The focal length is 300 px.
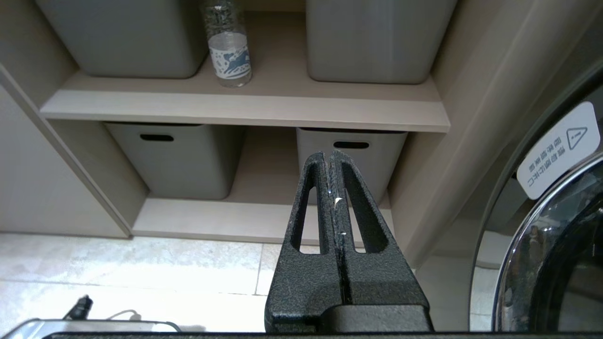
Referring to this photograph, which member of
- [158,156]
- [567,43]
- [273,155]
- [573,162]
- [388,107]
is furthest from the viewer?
[273,155]

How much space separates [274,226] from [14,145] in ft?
1.92

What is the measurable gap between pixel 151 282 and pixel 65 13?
2.018 feet

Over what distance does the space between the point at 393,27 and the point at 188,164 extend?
0.56 metres

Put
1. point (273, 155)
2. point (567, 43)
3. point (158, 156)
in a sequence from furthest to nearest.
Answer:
point (273, 155)
point (158, 156)
point (567, 43)

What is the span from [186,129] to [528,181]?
0.62 metres

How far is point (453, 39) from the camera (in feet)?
1.63

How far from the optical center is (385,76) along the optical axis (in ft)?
1.86

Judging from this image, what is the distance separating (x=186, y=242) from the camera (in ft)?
2.77

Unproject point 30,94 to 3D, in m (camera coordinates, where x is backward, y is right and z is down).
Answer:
(-0.518, -0.471, -0.134)

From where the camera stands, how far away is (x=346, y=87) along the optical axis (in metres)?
0.58

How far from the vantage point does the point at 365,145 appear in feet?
2.29

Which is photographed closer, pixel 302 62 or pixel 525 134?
pixel 525 134

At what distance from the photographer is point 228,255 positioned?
2.704 ft

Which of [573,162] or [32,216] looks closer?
[573,162]

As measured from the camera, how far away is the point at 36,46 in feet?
1.72

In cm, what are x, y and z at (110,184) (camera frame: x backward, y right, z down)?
(-72.9, -46.6, 3.1)

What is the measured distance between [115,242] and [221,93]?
57.6cm

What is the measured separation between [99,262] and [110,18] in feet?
2.06

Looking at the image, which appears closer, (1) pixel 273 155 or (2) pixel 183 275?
(2) pixel 183 275

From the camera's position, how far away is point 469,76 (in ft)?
1.48

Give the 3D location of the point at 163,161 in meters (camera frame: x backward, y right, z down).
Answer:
(-0.768, -0.355, -0.025)

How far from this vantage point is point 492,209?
0.39 m
